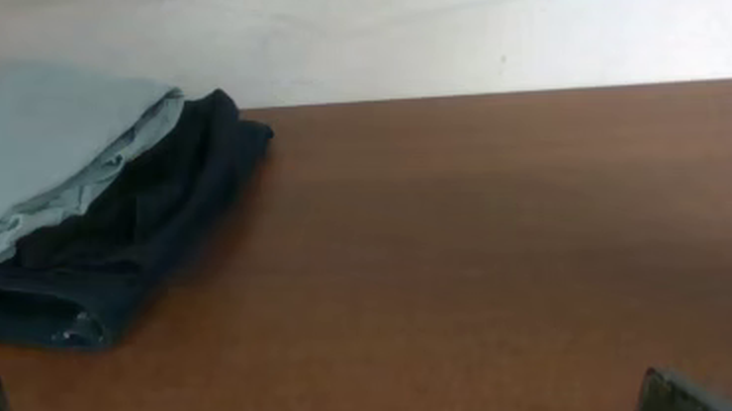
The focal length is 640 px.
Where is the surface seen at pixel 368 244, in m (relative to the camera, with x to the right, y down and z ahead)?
(0.001, 0.025, 0.425)

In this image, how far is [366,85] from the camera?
2.027 feet

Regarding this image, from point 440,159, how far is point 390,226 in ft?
0.33

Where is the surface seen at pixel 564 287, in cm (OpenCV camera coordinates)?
(11.4, 4.7, 38.1)

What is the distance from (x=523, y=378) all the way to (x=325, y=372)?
9.8 cm

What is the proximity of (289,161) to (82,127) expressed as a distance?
16.5 centimetres

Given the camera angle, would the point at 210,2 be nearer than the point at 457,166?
No

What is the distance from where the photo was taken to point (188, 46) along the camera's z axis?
590mm

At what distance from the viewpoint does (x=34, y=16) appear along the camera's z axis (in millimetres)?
570

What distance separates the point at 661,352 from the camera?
335mm

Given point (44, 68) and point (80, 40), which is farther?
point (80, 40)

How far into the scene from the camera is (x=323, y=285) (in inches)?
15.41

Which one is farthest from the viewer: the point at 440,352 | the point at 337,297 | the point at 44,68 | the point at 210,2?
the point at 210,2

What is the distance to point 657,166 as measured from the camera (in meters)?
0.49

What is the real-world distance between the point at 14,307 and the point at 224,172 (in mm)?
161

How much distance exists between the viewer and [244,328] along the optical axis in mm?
362

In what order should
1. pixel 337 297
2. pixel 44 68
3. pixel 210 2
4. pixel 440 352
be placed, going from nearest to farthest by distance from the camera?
pixel 440 352, pixel 337 297, pixel 44 68, pixel 210 2

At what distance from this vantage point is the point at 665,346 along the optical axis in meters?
0.34

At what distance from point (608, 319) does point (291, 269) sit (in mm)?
185

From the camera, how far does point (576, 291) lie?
1.236 feet

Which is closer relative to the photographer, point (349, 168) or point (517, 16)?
point (349, 168)

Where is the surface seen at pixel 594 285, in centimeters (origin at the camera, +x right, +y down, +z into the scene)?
(13.1, 4.6, 38.1)

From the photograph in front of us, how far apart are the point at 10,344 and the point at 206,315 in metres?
0.11
